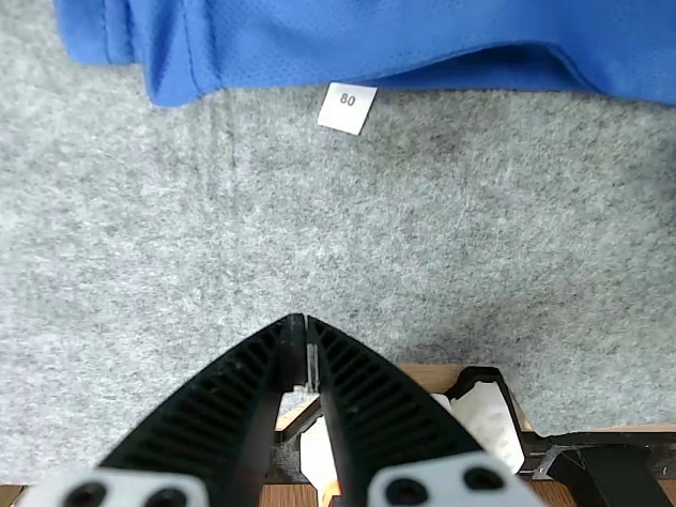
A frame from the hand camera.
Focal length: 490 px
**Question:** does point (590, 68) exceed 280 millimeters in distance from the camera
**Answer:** No

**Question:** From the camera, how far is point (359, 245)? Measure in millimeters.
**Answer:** 180 millimeters

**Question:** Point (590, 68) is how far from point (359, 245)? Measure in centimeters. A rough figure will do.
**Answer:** 9 centimeters

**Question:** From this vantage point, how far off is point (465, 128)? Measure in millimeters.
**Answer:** 159 millimeters

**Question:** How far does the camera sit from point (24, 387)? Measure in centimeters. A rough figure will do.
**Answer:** 20 centimeters

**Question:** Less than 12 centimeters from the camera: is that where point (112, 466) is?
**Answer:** Yes

